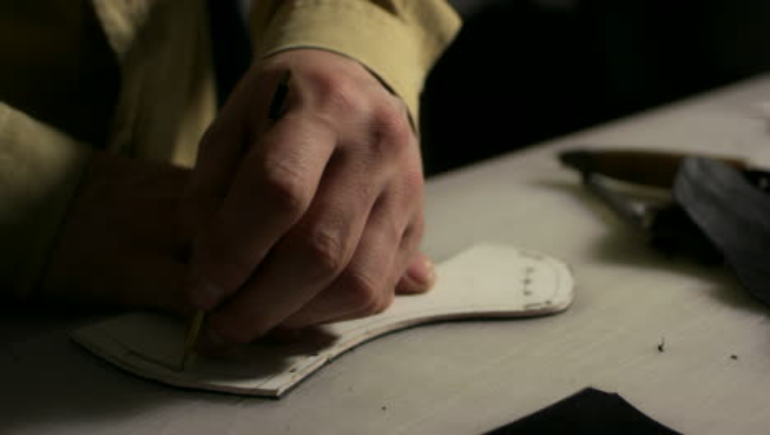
Out of the spot at pixel column 285, row 218 and the spot at pixel column 696, row 272, which is closer in?
The spot at pixel column 285, row 218.
Out of the white leather piece and the spot at pixel column 395, row 78, which is closer in?
The white leather piece.
Estimate, in the real 3D scene, the distance from the spot at pixel column 395, row 78 to the white leather piece at column 295, row 363. (in cm)
15.5 cm.
